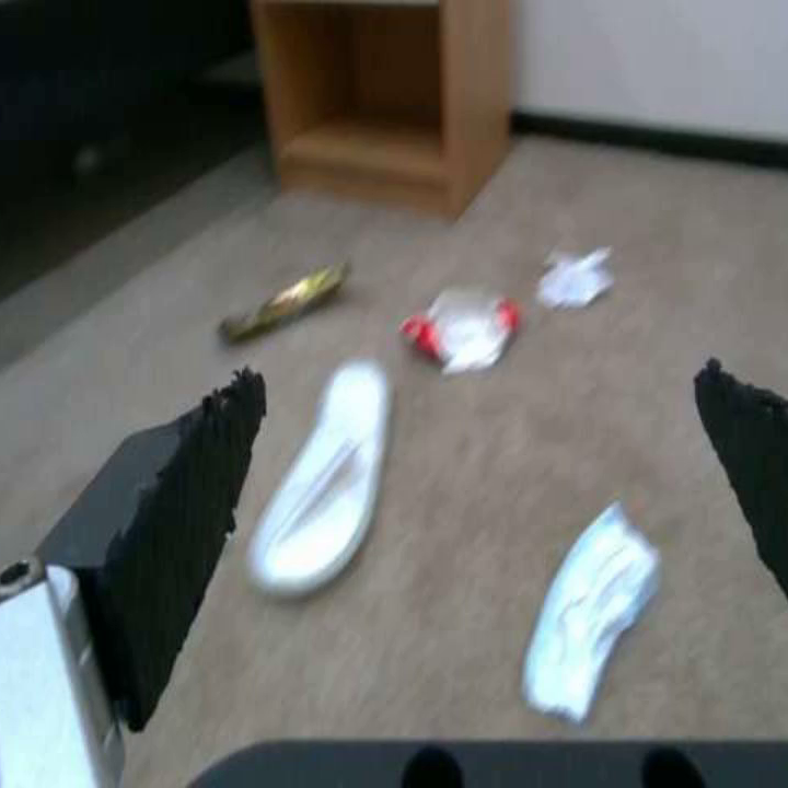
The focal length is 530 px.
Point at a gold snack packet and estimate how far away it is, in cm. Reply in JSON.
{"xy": [286, 301], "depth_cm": 77.4}
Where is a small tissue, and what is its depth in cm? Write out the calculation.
Position in the image: (572, 280)
Endpoints: (538, 284), (611, 274)
Size in pixels = sqrt((611 - 538)^2 + (284 - 274)^2) = 74 px
Real size: about 11.2 cm
Distance = focal length * real size / size in pixels = 530 * 11.2 / 74 = 80.2 cm
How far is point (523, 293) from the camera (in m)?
0.798
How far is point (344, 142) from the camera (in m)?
1.067
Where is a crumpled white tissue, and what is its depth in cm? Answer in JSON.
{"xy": [591, 607], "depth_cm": 43.0}
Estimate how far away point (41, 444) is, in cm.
62.8
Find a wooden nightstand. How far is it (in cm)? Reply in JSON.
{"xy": [385, 99], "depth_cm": 124.6}
